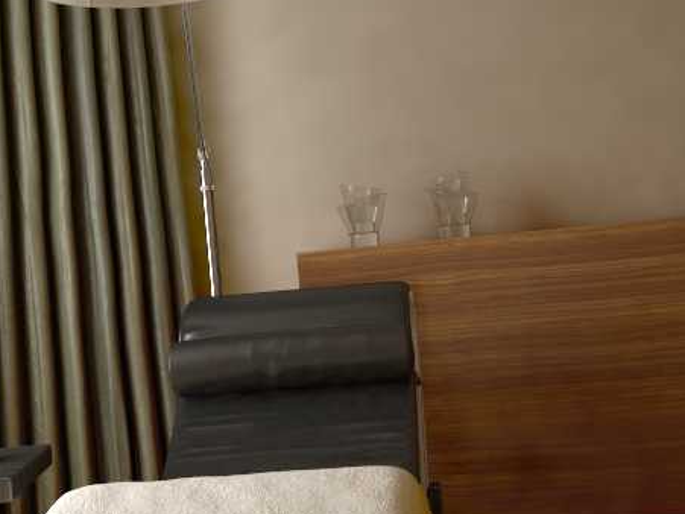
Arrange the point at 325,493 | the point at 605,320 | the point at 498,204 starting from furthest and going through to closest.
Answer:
the point at 498,204
the point at 605,320
the point at 325,493

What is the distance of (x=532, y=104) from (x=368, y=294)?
1.23 meters

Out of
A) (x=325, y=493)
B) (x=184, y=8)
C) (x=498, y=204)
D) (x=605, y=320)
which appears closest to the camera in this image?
(x=325, y=493)

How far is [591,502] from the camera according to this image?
3.81m

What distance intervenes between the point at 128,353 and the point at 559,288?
4.15 ft

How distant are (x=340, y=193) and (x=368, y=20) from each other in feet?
2.12

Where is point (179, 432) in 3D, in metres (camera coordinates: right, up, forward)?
(-0.38, -0.40, 3.10)

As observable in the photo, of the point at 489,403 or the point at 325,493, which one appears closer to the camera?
the point at 325,493

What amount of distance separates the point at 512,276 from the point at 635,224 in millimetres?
365

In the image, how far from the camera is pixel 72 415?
3881 mm

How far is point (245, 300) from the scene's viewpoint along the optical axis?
132 inches

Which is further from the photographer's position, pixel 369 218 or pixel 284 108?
pixel 284 108

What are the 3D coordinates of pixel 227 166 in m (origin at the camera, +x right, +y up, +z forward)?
(-0.38, 0.29, 4.34)

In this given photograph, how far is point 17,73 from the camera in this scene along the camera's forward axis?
383 centimetres

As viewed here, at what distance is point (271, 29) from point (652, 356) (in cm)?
157

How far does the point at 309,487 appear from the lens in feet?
7.04

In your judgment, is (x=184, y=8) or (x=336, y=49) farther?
(x=336, y=49)

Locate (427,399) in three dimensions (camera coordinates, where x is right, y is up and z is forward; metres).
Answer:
(0.24, -0.40, 3.85)

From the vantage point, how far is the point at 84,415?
388 cm

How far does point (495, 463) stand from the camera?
12.6 feet

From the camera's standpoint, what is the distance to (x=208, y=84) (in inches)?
171

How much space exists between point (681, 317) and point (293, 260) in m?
1.21

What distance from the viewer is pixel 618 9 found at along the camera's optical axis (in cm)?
424
